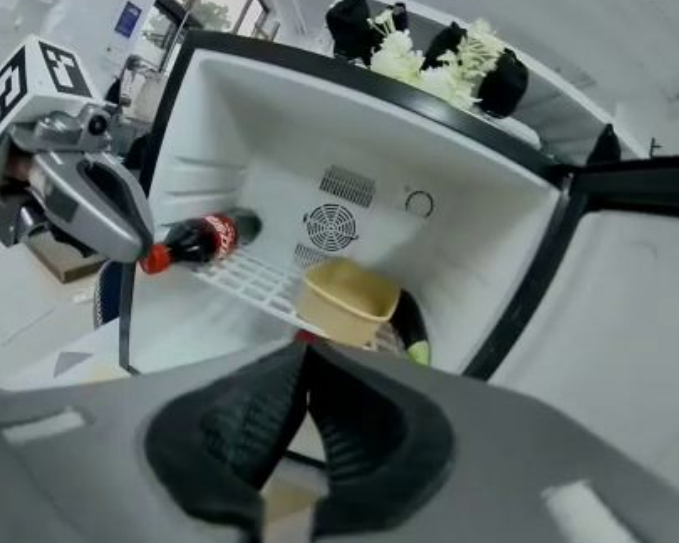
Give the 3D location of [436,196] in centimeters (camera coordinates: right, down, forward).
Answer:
(16.4, -11.8, 39.9)

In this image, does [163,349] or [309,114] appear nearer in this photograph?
[309,114]

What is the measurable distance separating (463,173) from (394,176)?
13.5cm

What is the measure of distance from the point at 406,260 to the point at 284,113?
0.312 meters

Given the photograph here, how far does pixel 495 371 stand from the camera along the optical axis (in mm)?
195

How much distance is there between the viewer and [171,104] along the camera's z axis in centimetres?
17.9

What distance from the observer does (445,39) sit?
60.4 cm

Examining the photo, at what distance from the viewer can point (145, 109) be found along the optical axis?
8.820 ft

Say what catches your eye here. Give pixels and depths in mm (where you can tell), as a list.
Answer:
- white wire shelf (250,280)
- green cap (421,356): 308 mm
- shallow yellow container (346,297)
- cola bottle (200,240): 259 mm

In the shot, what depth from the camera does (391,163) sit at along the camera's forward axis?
38.3cm

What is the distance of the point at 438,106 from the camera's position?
0.578ft

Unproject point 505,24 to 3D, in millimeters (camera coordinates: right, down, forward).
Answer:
(1257, -1630, 1101)

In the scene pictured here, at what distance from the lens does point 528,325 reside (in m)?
0.178

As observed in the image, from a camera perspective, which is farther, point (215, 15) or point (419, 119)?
point (215, 15)

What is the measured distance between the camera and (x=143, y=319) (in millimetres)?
291

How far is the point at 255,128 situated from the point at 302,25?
7450 millimetres

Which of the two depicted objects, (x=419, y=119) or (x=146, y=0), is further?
(x=146, y=0)

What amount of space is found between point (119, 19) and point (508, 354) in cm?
443.4
